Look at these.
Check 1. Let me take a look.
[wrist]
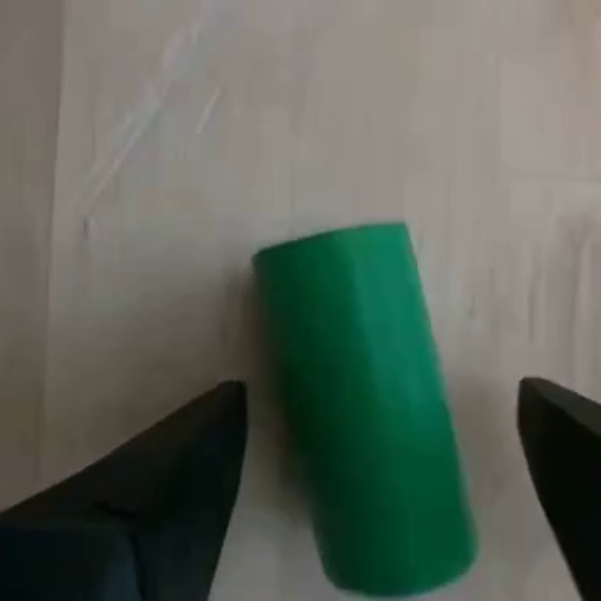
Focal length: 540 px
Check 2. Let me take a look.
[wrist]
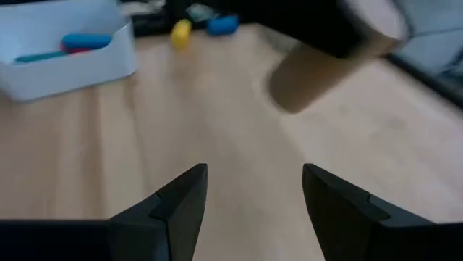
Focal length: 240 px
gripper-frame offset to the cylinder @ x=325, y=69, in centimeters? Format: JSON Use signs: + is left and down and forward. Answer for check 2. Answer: {"left_cm": -3.0, "down_cm": -4.6, "forward_cm": 1.0}
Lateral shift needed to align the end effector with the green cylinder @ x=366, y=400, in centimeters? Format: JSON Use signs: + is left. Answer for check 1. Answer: {"left_cm": 0.4}
